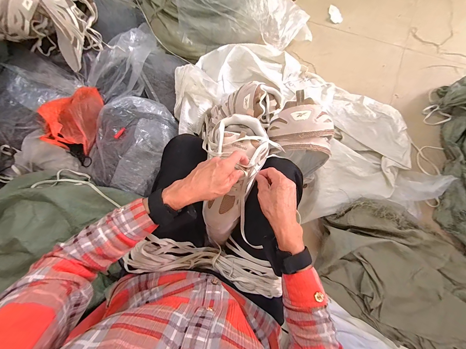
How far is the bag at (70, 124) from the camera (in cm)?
75.2
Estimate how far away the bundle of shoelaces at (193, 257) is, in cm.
41.7
